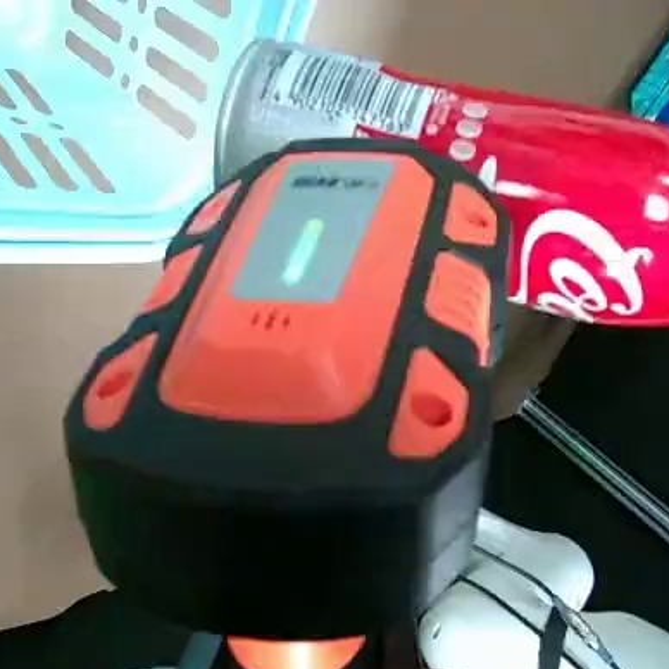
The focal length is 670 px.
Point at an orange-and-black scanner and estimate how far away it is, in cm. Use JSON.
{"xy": [278, 438], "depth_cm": 9.3}
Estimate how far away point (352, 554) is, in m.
0.091
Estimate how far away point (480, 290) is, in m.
0.119
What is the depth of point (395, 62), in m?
0.584
